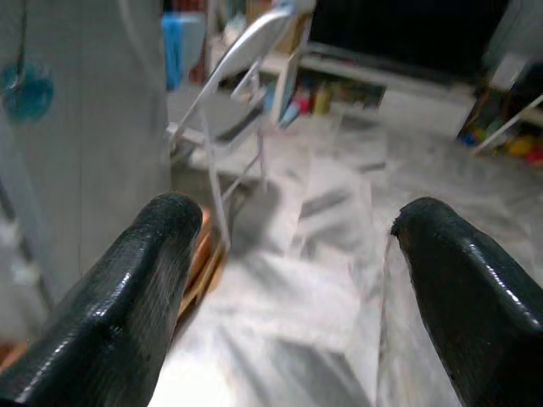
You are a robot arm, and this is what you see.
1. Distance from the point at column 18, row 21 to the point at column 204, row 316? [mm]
805 millimeters
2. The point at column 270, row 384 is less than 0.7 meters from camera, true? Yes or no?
no
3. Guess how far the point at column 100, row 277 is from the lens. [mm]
64 millimeters
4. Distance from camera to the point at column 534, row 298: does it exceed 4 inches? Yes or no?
no
